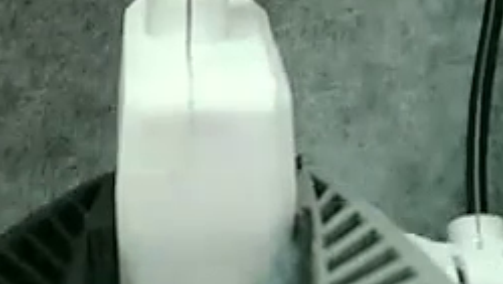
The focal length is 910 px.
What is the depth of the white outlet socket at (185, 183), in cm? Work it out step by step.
True size ≈ 2.3 cm
Opposite edges: (115, 183), (294, 183)
Size in the image = 294 − 115 = 179 px
Depth = focal length × true size ÷ size in the image = 910 × 2.3 ÷ 179 = 11.7 cm
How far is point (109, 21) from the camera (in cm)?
20.1
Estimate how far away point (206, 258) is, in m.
0.12
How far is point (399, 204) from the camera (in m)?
0.16
